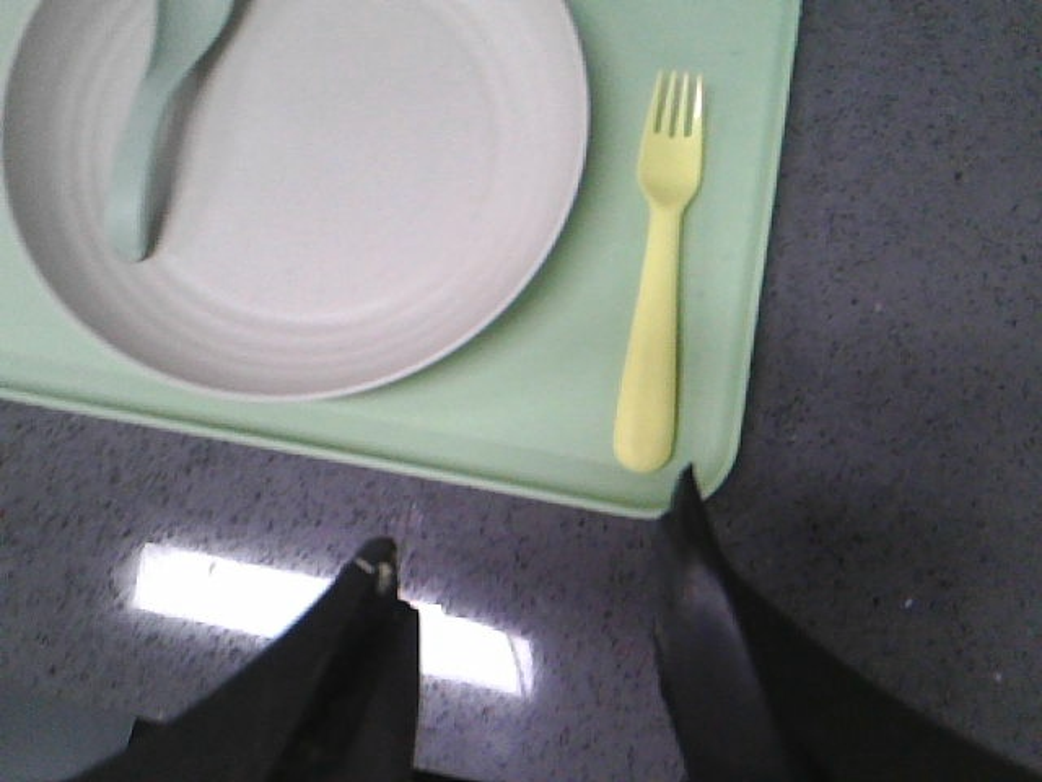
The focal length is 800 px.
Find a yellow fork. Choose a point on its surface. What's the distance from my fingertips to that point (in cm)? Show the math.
Where the fingertips would meet: at (536, 592), depth ≈ 11.7 cm
Yellow fork: at (671, 147), depth ≈ 32.2 cm
Ahead = object depth − fingertip depth = 32.2 − 11.7 = 20.5 cm
Right of the fingertips ≈ 5.9 cm
Down from the fingertips ≈ -12.2 cm
Straight-line distance = √(ahead² + right² + down²) = √(20.5² + 5.9² + (-12.2)²) = 24.6 cm
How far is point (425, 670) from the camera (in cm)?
29.6
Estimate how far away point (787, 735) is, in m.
0.066
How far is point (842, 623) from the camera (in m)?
0.291
